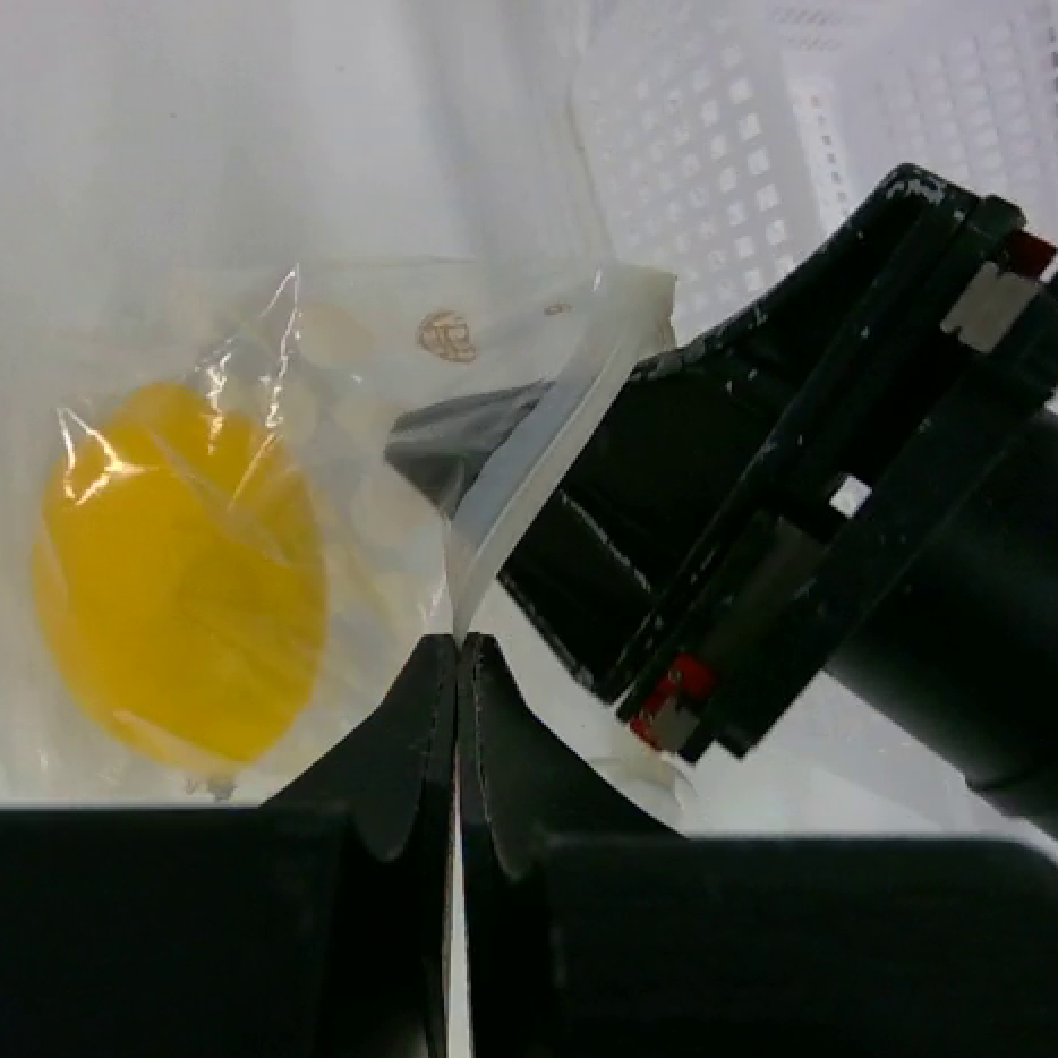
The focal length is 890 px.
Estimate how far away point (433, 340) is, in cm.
29.7
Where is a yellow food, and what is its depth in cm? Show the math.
Location: (180, 590)
Endpoints: (178, 386), (178, 764)
Span in the image = 764 - 386 = 378 px
Actual span ≈ 10.1 cm
Depth = focal length · actual span / span in the image = 890 · 10.1 / 378 = 23.8 cm
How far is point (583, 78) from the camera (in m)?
0.320
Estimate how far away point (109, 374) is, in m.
0.233
